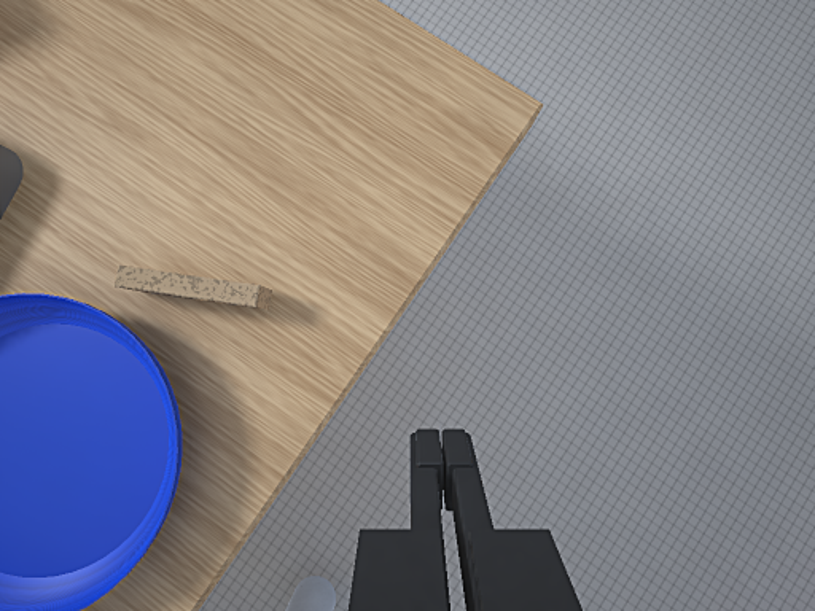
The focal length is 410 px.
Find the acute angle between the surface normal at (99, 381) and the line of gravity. 0 deg.
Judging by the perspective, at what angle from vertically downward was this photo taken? 5 deg.
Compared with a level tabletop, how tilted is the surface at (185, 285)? 0 deg.
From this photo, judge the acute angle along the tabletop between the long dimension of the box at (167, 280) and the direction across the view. 8 deg.
